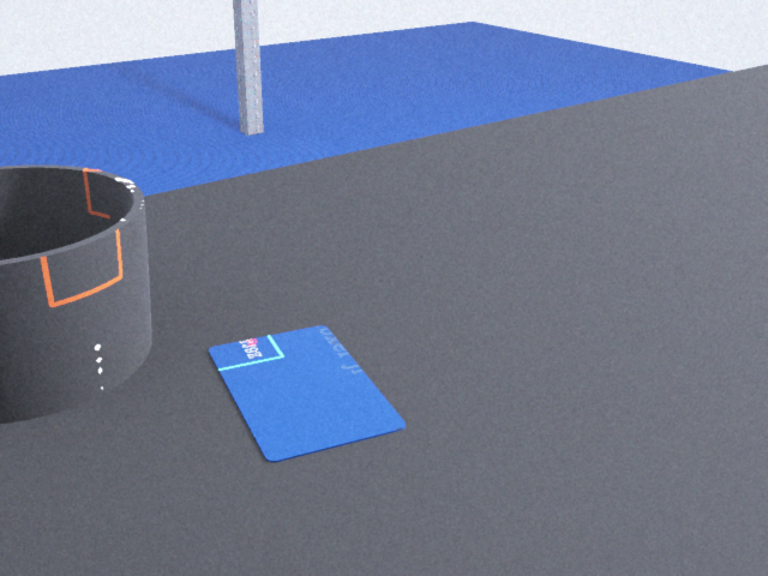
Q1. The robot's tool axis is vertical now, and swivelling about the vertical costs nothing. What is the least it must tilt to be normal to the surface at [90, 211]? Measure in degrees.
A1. about 87°

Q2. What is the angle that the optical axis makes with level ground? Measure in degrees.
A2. about 26°

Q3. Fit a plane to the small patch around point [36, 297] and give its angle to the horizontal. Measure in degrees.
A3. about 87°

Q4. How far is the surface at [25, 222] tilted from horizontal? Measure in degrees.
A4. about 87°

